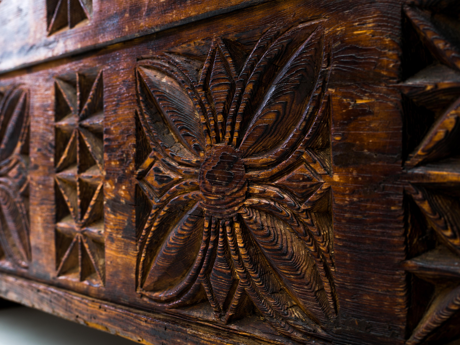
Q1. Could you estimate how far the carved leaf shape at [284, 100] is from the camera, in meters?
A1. Approximately 0.422m.

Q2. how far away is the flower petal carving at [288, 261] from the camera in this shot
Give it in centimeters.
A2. Approximately 42.0cm.

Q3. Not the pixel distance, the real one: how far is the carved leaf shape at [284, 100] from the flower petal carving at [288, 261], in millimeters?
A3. Approximately 142mm.

